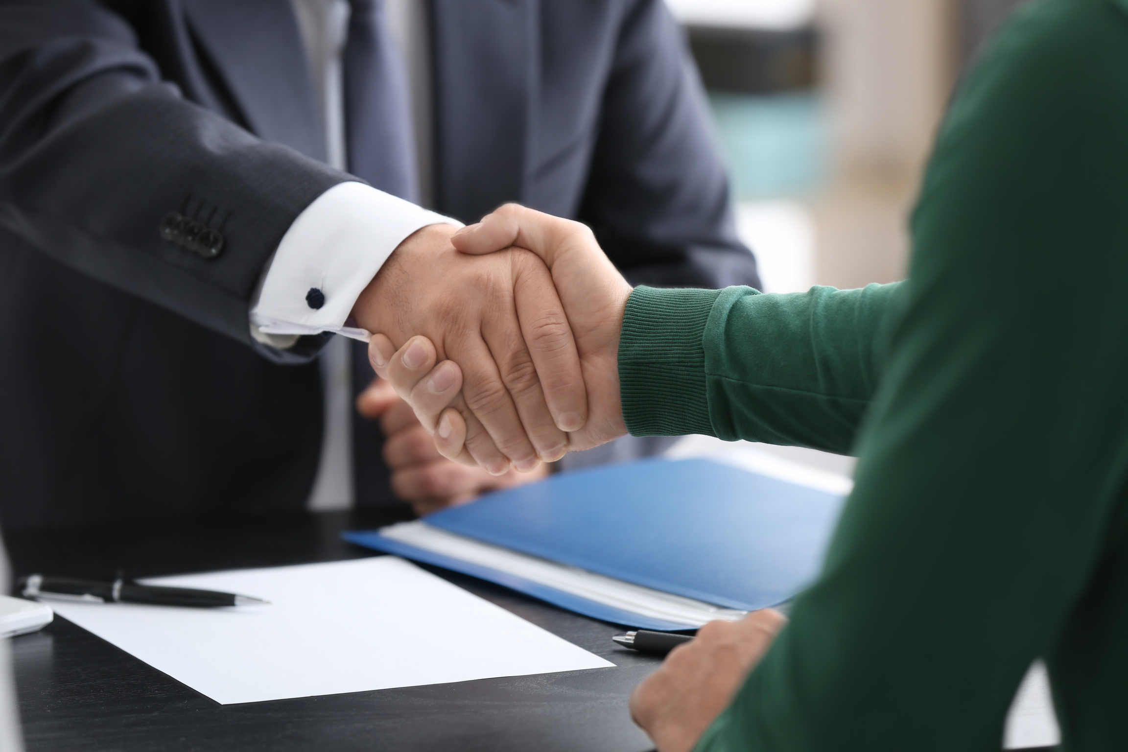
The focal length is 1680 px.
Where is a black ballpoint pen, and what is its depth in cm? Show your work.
Pixel: (125, 593)
Edge pixels: (19, 586), (268, 602)
Size in pixels = sqrt((268 - 19)**2 + (602 - 586)**2) = 250 px
Actual size ~ 13.2 cm
Depth = focal length * actual size / size in pixels = 1680 * 13.2 / 250 = 88.7 cm
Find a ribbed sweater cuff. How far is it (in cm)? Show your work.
Pixel: (665, 362)
Edge pixels: (662, 435), (668, 290)
Size in pixels = sqrt((668 - 662)**2 + (435 - 290)**2) = 145 px
Actual size ~ 8.2 cm
Depth = focal length * actual size / size in pixels = 1680 * 8.2 / 145 = 95.0 cm
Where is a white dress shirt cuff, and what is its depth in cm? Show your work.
Pixel: (332, 262)
Edge pixels: (255, 339), (395, 196)
Size in pixels = sqrt((395 - 255)**2 + (339 - 196)**2) = 200 px
Actual size ~ 11.7 cm
Depth = focal length * actual size / size in pixels = 1680 * 11.7 / 200 = 98.3 cm
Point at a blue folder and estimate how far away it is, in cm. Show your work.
Pixel: (648, 533)
Edge pixels: (344, 533), (828, 533)
Size in pixels = 828 - 344 = 484 px
Actual size ~ 28.5 cm
Depth = focal length * actual size / size in pixels = 1680 * 28.5 / 484 = 98.9 cm
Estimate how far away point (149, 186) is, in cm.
102.1
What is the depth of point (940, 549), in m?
0.599
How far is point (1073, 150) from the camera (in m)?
0.593
